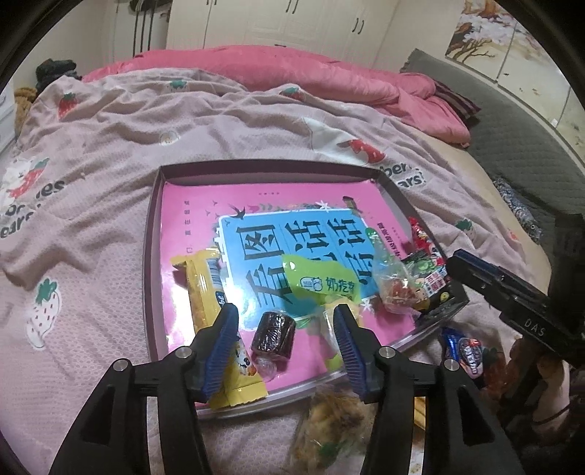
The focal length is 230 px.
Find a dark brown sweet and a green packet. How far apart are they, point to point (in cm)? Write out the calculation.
Dark brown sweet: pixel (273, 340), depth ≈ 13.5 cm
Green packet: pixel (311, 279), depth ≈ 16.7 cm
Gap in the image plane ≈ 4.4 cm
Depth gap = 16.7 − 13.5 = 3.2 cm
Straight-line distance = √(gap in the image plane² + depth gap²) = √(4.4² + 3.2²) = 5.4 cm
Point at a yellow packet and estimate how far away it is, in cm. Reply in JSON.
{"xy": [242, 386], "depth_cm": 12.2}
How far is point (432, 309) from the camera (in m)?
0.187
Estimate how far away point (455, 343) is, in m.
0.172
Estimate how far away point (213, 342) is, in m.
0.084
